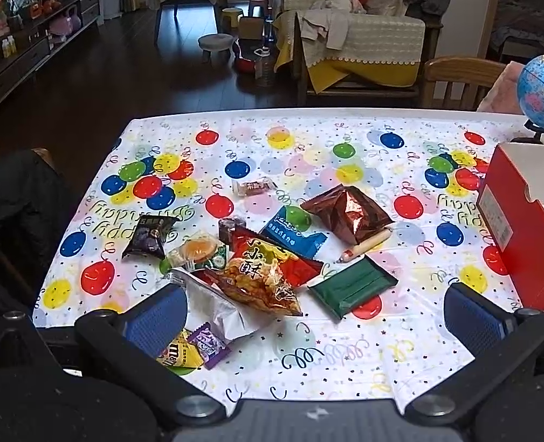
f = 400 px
1. How far apart are the dark packet at (148, 237) and the blue packet at (294, 233) in real space, point to point, in cm? Answer in JSON.
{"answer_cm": 17.3}
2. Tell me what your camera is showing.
A pile of assorted wrapped packets sits on a table covered with a colourful dotted cloth, with a gripper's fingers in the foreground.
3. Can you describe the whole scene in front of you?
My gripper is reaching towards a table with a white covering patterned with bright balloon-like dots and squiggles, where shiny packets in several colours are heaped near the middle. A red object with a pale top stands at the right edge, with part of a globe above it. Behind the table are a dark floor, a wooden chair and another table draped with yellow and pale cloths.
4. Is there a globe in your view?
Yes, partly in view at the right edge.
